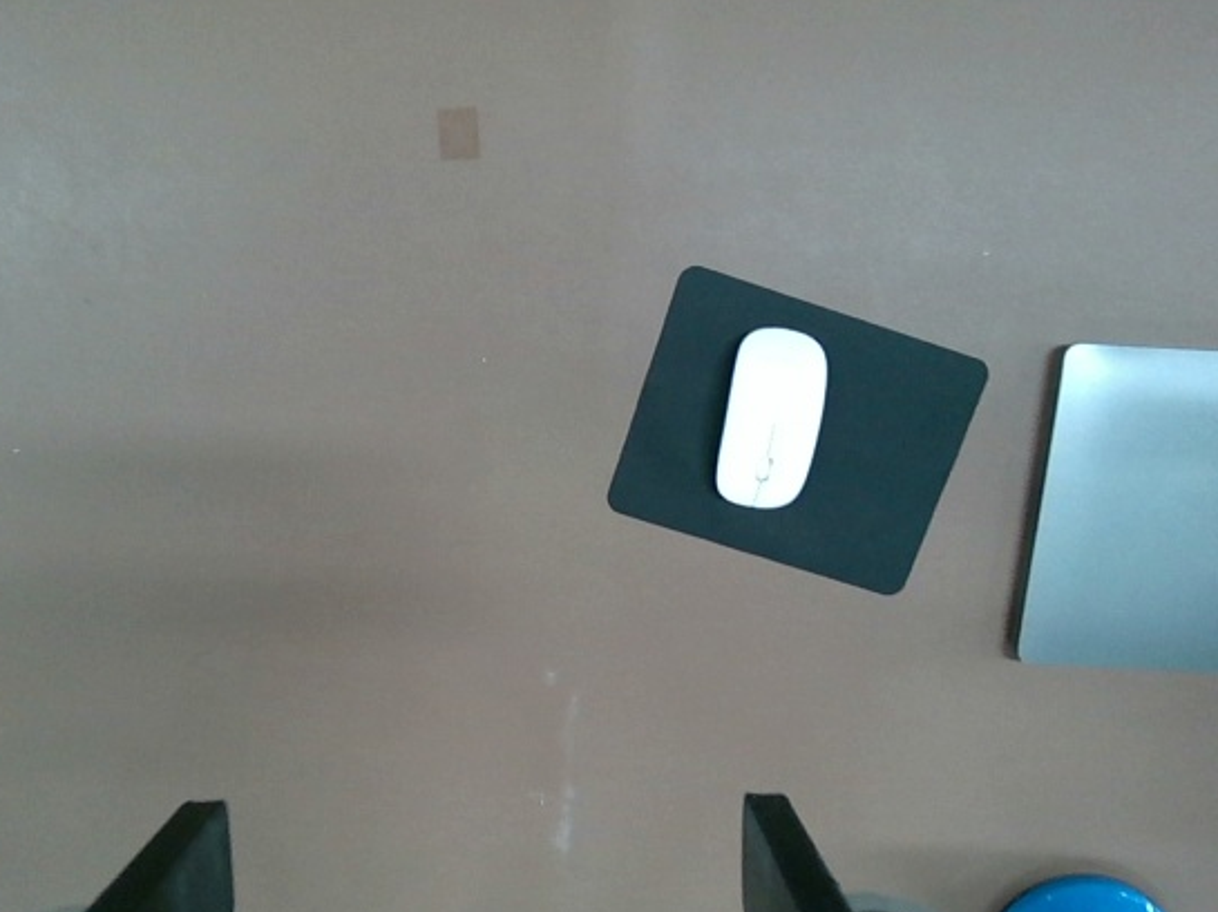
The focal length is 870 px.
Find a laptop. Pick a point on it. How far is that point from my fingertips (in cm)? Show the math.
Where the fingertips would meet: at (491, 813), depth ≈ 16.4 cm
Laptop: at (1143, 548), depth ≈ 55.9 cm
Ahead = object depth - fingertip depth = 55.9 - 16.4 = 39.5 cm
Right of the fingertips ≈ 40.0 cm
Down from the fingertips ≈ -2.1 cm
Total distance = √(ahead² + right² + down²) = √(39.5² + 40.0² + (-2.1)²) = 56.3 cm
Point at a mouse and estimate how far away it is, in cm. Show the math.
Pixel: (778, 369)
Edges: (757, 508), (789, 330)
Span in the image = √((789 - 757)² + (508 - 330)²) = 181 px
Real span ≈ 11.2 cm
Depth = focal length × real span / span in the image = 870 × 11.2 / 181 = 53.8 cm
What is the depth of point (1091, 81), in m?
0.51
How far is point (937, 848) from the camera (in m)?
0.61
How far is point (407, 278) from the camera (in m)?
0.54
